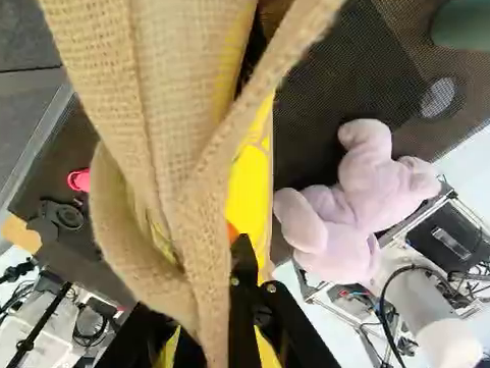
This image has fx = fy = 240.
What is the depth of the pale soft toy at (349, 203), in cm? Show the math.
Real size ≈ 23.3 cm
Edges: (299, 262), (390, 157)
Size in pixels = sqrt((390 - 299)^2 + (262 - 157)^2) = 139 px
Distance = focal length * real size / size in pixels = 240 * 23.3 / 139 = 40.2 cm
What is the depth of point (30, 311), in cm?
71.4
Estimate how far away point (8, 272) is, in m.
0.937
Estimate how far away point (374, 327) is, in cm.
87.2
